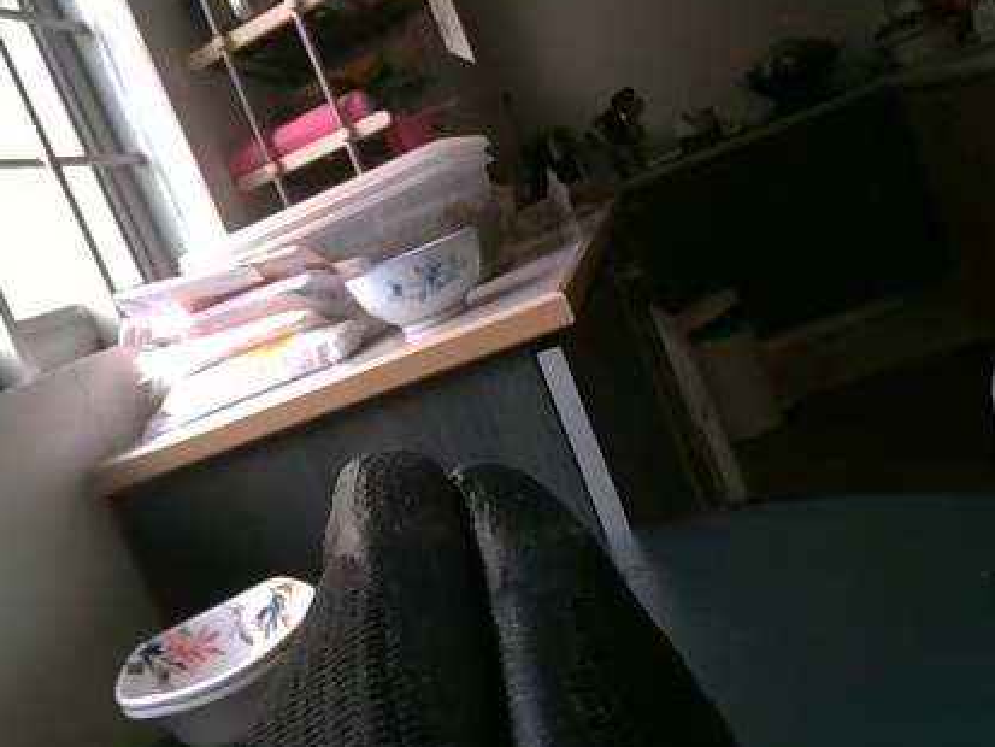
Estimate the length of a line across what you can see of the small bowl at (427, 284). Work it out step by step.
True size ~ 9.7 cm
Opposite edges: (366, 310), (480, 263)
Size in the image = sqrt((480 - 366)**2 + (310 - 263)**2) = 123 px
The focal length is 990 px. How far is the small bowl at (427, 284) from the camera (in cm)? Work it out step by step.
Depth = focal length * true size / size in the image = 990 * 9.7 / 123 = 78.1 cm
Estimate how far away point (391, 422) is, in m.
0.73
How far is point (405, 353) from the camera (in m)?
0.72
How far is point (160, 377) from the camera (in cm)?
87.2
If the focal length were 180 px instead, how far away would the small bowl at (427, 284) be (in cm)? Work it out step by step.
Depth = focal length * true size / size in the image = 180 * 9.7 / 123 = 14.2 cm
